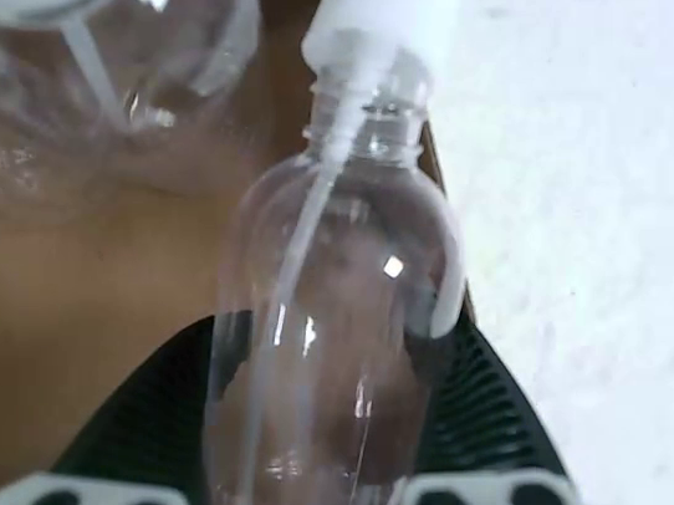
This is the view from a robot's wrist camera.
the surface at (667, 281) distance to camera - 18.0 cm
estimated depth of the surface at (580, 383) - 17.9 cm
distance the surface at (580, 383) to the surface at (547, 274) - 3.5 cm
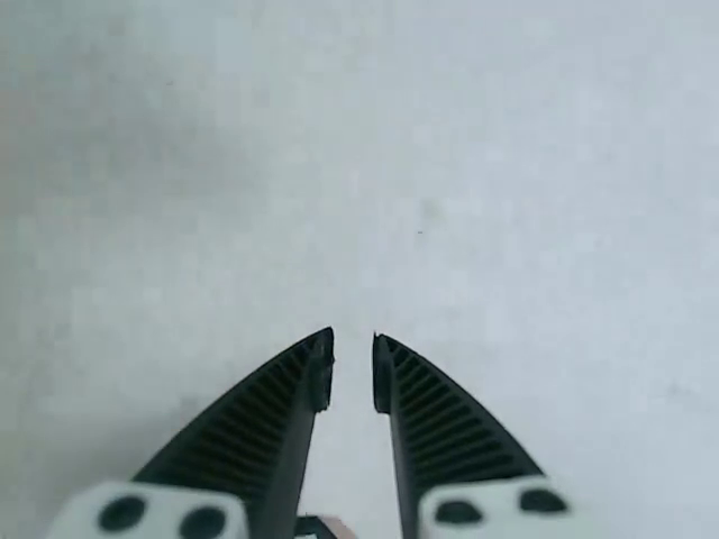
the surface at (419, 298) distance to camera - 22.5 cm
estimated depth of the surface at (115, 252) - 21.8 cm
distance the surface at (589, 133) to the surface at (594, 61) - 2.7 cm
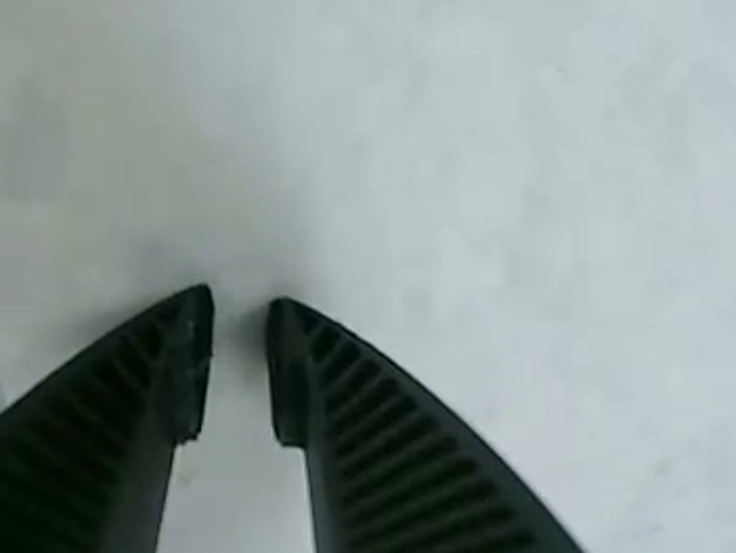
the surface at (248, 371) distance to camera - 15.0 cm
estimated depth of the surface at (380, 26) - 13.5 cm
distance the surface at (716, 315) to the surface at (628, 405) - 2.1 cm
